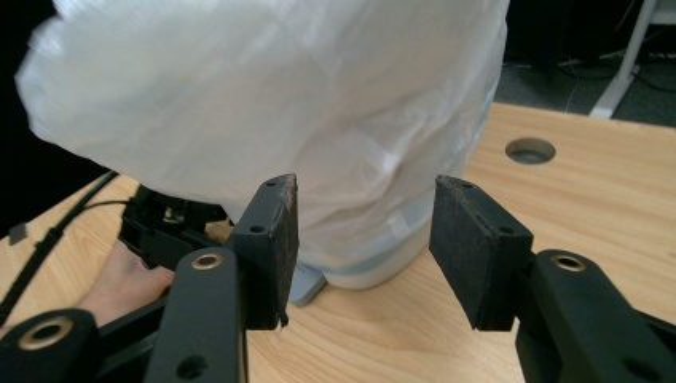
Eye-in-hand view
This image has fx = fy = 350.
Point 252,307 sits 77 millimeters from the camera.
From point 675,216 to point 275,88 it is 349 millimeters.
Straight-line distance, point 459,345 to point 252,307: 221 millimeters.
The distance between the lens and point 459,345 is 249 millimeters.
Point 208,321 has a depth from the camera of 55 millimeters.
